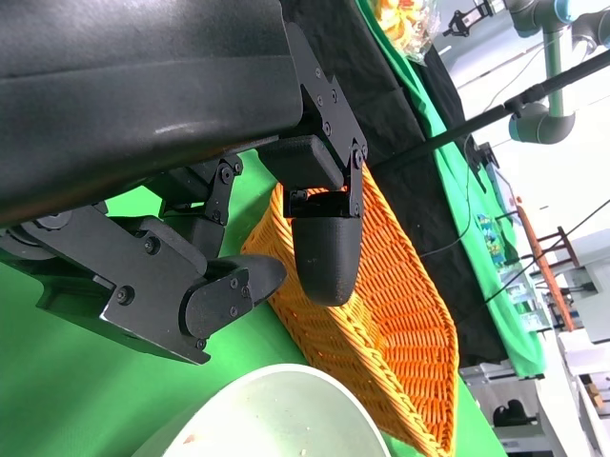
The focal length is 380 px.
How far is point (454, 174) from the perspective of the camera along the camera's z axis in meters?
0.847

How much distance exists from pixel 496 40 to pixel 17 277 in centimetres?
163.4

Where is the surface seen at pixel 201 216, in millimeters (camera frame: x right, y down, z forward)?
(-38, -4, 129)

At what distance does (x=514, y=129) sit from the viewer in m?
1.349

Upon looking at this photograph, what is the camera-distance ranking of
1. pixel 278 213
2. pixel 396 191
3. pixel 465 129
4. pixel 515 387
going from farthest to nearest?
1. pixel 515 387
2. pixel 396 191
3. pixel 465 129
4. pixel 278 213

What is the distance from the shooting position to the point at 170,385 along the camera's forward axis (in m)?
0.240

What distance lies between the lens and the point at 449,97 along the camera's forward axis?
1.106 metres

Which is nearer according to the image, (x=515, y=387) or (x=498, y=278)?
(x=498, y=278)

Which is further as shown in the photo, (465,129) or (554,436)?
(554,436)

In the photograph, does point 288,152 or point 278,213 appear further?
point 278,213

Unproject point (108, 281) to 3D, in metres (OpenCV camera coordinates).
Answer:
(-0.042, 0.011, 0.077)

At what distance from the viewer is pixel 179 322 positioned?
0.308 feet

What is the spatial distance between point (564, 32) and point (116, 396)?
4.562 feet

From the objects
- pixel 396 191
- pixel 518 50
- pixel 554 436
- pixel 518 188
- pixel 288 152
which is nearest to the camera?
pixel 288 152

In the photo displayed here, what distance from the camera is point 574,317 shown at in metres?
1.220

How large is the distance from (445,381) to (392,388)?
15.3 centimetres

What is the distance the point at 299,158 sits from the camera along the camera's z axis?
0.131m

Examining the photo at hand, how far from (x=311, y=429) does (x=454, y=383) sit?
0.220 meters

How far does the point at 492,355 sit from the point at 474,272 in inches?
10.00

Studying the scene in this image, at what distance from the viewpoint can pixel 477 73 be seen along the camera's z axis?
1.622 meters

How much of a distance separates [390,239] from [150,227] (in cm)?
38.0

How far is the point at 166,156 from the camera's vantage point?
0.210ft

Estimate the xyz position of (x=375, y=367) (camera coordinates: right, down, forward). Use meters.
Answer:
(0.048, 0.104, 0.283)
